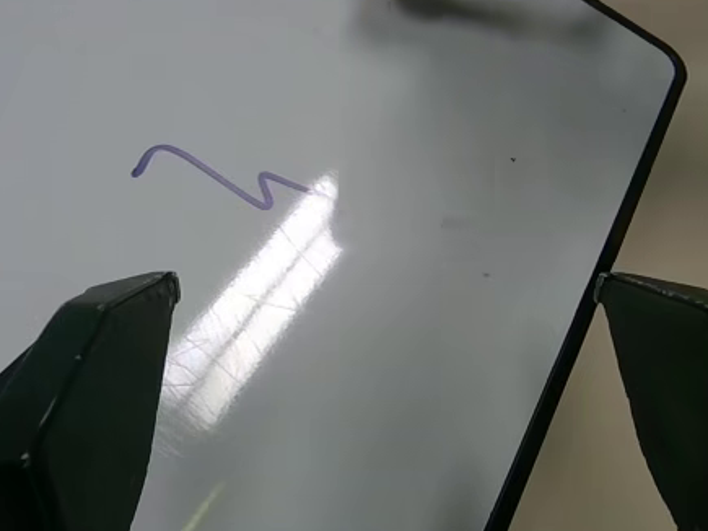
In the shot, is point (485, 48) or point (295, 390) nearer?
point (295, 390)

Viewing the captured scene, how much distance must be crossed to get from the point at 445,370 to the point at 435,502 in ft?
0.104

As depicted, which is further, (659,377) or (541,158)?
(541,158)

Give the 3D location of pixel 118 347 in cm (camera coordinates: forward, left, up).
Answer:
(7.6, 2.8, -1.0)

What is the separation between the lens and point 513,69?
217mm

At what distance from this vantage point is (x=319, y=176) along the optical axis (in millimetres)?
181

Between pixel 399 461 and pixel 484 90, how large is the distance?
0.124 metres

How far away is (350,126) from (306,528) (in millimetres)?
112

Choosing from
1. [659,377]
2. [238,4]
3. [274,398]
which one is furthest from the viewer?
[238,4]

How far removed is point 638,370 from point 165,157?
12.9 centimetres

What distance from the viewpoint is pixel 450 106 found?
0.204 metres

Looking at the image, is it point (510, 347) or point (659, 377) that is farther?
point (510, 347)

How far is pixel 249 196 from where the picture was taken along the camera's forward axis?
173mm

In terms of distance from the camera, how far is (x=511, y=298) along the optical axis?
17.6cm

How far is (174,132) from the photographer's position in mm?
176

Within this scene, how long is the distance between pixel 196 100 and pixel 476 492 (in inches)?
5.04

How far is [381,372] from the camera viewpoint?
15.9 cm

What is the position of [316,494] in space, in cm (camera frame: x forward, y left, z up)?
(14.1, 0.8, -5.0)

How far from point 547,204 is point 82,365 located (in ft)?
0.518

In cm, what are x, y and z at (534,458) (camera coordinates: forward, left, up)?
(15.4, -4.3, -4.6)

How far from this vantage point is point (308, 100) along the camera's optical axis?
19.1 cm

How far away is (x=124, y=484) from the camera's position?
7.8cm

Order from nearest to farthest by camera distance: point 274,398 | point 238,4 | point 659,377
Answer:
1. point 659,377
2. point 274,398
3. point 238,4
